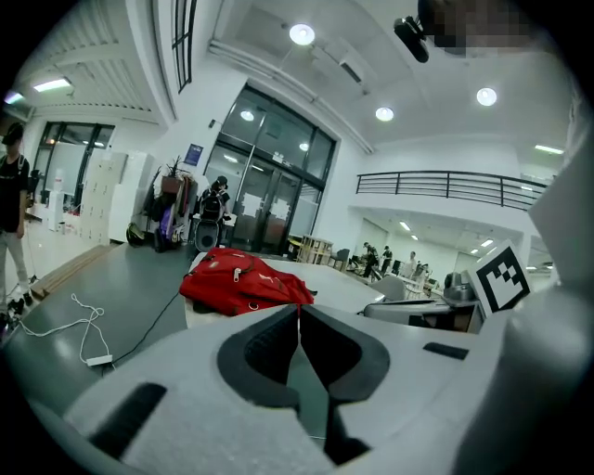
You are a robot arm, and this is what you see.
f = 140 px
From the viewpoint of this shot, is pixel (176, 292) under 0.8 meters away? Reply YES or NO.
NO

Depth estimate for pixel (250, 149), please. I need it in meters. Number only.
3.08

Pixel (357, 186) — depth, in meters? Number only.
4.91

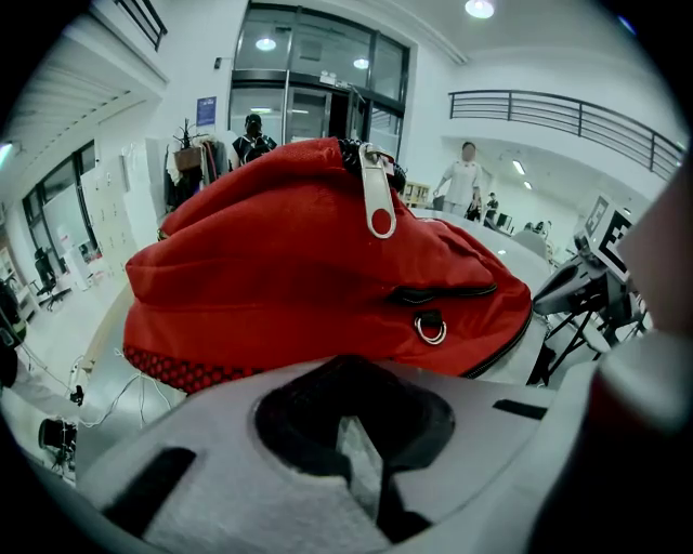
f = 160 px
From the viewpoint of this shot, is pixel (461, 260) under 0.3 meters away? Reply YES or NO.
YES

Depth estimate for pixel (342, 305), please. I need it in meters. Number only.
0.11

Pixel (390, 346) — depth, in meters? Number only.
0.12

